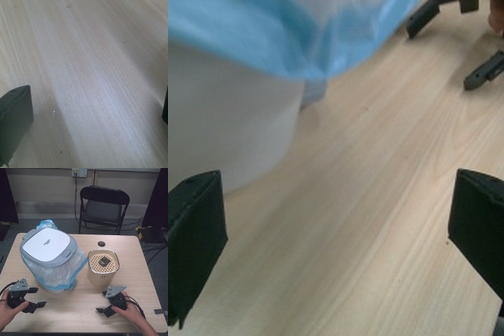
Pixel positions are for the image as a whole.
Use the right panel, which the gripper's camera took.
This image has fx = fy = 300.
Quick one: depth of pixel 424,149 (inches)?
about 10.1 in

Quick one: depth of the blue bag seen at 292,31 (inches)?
about 3.5 in

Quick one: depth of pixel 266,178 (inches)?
about 8.3 in

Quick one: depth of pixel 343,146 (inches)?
about 9.5 in

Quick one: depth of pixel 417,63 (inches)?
about 12.6 in

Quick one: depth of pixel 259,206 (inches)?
about 7.8 in

